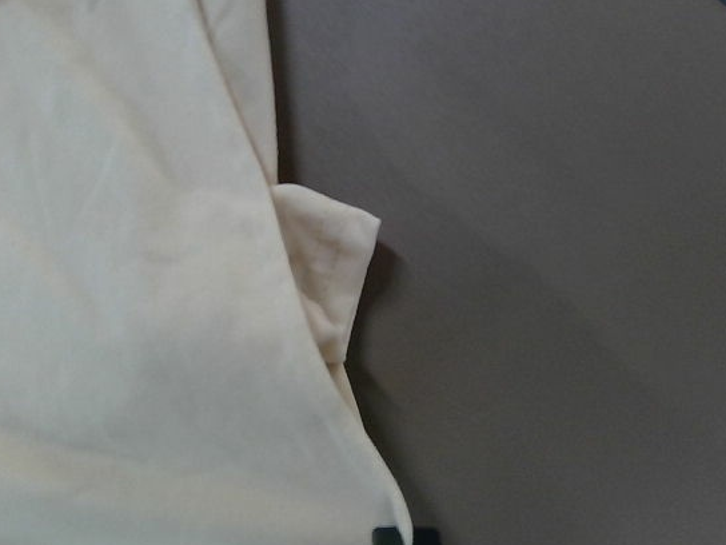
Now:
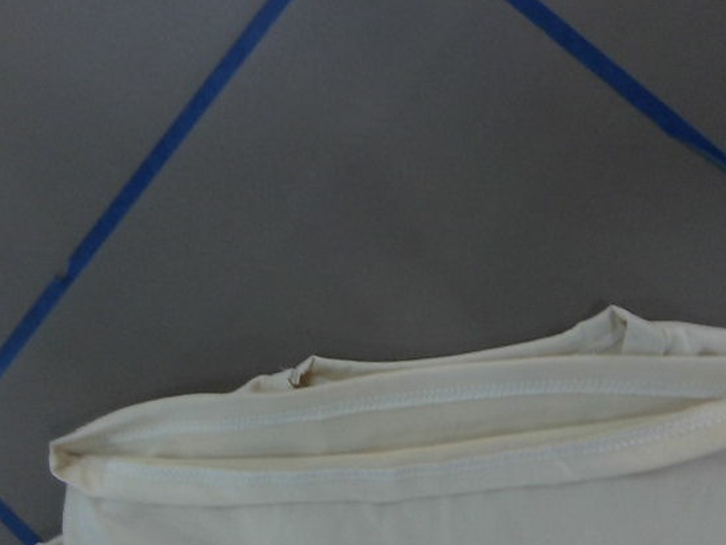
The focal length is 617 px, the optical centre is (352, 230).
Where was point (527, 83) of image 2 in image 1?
out of view
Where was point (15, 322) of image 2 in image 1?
out of view
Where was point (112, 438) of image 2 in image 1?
out of view
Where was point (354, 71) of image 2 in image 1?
out of view
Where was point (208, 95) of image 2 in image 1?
out of view
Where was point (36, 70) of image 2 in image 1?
out of view
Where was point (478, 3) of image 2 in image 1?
out of view
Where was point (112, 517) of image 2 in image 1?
out of view
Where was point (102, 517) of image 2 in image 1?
out of view
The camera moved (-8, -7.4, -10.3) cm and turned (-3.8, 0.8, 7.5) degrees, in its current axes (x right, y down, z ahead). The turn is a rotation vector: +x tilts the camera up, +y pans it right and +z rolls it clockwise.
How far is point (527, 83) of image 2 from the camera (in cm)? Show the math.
In image 1: out of view, so can't triangulate
Depth by eye ≈ 30.3 cm
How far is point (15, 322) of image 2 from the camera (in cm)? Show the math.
In image 1: out of view, so can't triangulate
Depth by eye ≈ 34.2 cm
